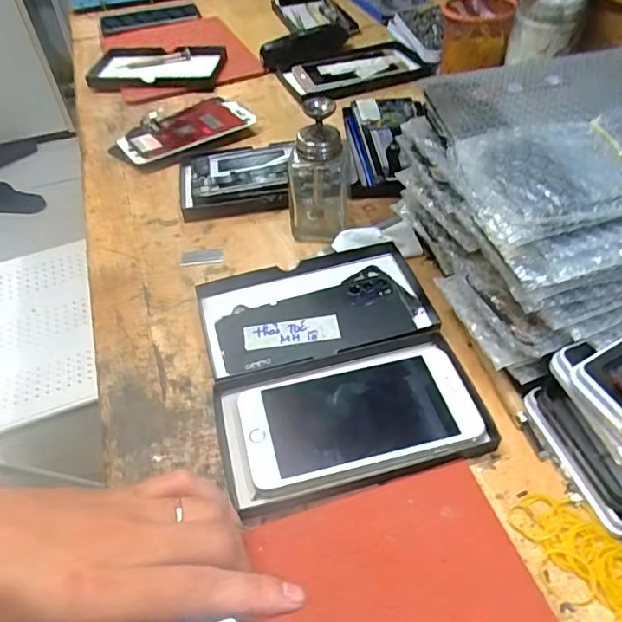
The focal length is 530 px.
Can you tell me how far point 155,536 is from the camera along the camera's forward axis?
25.4 centimetres

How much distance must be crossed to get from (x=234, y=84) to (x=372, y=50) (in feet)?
0.63

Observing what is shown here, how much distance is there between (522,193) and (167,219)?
14.18 inches

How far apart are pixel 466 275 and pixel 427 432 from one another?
0.375ft

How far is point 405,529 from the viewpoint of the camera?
1.029ft

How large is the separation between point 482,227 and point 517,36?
0.35m

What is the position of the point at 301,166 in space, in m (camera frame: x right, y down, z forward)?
(-0.008, -0.123, 0.452)

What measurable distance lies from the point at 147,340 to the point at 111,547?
8.29 inches

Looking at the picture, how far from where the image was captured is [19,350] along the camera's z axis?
0.82 metres

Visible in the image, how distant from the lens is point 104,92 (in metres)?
0.72

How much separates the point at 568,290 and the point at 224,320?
25.6 centimetres

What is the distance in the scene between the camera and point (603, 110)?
1.128 feet

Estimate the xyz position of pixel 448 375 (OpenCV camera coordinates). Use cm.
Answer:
(9.8, 4.6, 37.7)

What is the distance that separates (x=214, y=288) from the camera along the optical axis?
0.45 m

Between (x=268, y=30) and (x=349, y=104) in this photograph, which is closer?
(x=349, y=104)

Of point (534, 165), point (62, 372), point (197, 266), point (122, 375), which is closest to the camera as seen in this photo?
point (534, 165)

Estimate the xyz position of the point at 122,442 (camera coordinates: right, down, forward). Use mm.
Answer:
(-130, 91, 366)

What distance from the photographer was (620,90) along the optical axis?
1.169ft

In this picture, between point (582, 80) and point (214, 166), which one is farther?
point (214, 166)

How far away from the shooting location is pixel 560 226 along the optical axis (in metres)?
0.30

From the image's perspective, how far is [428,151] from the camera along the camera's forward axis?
366 millimetres

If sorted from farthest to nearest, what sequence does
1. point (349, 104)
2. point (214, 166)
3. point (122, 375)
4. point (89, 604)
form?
1. point (349, 104)
2. point (214, 166)
3. point (122, 375)
4. point (89, 604)

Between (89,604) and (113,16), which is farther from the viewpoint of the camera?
(113,16)
